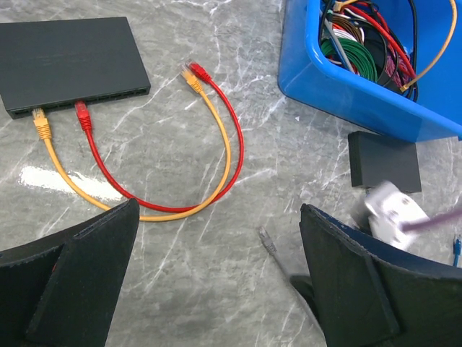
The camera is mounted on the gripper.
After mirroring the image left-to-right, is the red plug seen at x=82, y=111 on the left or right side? Right
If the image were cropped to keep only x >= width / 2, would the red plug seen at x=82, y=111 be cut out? Yes
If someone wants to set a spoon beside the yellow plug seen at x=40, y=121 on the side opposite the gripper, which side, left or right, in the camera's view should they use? Left
